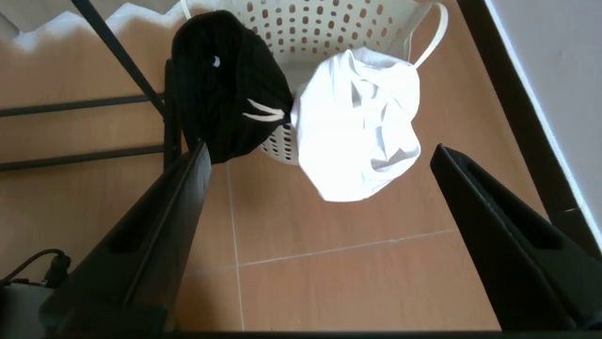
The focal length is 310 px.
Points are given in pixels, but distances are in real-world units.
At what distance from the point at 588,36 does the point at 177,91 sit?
34.19 inches

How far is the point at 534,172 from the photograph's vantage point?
825mm

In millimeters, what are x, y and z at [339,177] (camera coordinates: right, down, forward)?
(68, 12, 508)

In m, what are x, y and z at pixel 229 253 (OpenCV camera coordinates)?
(-0.164, 0.201, 0.736)

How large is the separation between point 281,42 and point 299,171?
341mm

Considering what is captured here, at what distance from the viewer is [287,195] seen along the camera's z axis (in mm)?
790

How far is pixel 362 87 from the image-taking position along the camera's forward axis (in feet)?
1.566

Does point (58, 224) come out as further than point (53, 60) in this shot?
No

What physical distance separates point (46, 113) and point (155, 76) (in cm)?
31.0

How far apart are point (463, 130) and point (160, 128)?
2.814 ft

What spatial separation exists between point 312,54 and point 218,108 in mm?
432

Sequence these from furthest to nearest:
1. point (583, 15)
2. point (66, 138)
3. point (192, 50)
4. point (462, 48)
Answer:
point (462, 48) → point (66, 138) → point (583, 15) → point (192, 50)

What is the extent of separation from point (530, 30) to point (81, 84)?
49.34 inches

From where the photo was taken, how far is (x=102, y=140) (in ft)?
2.703

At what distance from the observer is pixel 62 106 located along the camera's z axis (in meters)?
0.846

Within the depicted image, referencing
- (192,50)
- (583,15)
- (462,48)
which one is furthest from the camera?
(462,48)

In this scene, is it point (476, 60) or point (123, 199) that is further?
point (476, 60)

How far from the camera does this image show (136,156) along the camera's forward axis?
81.1 cm

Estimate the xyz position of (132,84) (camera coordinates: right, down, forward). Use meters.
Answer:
(-0.483, -0.250, 0.887)

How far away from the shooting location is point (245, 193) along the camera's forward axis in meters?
0.787

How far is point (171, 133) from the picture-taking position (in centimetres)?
80.4

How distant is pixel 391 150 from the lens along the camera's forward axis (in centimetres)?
51.9

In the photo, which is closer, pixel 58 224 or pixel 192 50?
pixel 192 50
